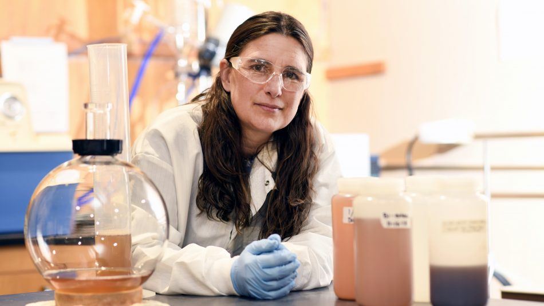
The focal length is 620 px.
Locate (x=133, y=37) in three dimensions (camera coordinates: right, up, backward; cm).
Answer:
(-73, 60, -322)

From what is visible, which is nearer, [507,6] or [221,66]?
[221,66]

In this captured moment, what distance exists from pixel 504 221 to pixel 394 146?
2.53ft

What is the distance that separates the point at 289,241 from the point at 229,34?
1840 millimetres

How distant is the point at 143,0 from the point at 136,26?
0.14m

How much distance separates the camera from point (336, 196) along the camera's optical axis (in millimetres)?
1006

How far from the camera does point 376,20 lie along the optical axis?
12.2 feet

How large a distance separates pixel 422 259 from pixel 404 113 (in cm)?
273

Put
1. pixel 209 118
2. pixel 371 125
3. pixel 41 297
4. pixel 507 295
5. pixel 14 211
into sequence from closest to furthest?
pixel 41 297, pixel 507 295, pixel 209 118, pixel 14 211, pixel 371 125

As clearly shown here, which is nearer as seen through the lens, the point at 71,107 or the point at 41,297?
the point at 41,297

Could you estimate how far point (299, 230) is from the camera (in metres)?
1.49

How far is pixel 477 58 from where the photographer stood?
10.6 ft

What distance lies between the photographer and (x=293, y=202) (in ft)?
4.90

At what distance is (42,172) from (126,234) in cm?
146

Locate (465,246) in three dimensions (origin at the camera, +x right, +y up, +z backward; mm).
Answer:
(265, -128, -847)

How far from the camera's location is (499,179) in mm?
3133

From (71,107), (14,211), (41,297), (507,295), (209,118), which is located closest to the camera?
(41,297)

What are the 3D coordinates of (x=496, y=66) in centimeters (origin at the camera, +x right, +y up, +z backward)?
(115, 44, -316)

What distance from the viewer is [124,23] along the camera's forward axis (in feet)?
10.5

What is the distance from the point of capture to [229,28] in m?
3.05

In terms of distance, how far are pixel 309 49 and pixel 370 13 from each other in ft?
7.56

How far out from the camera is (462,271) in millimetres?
857

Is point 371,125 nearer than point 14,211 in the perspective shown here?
No
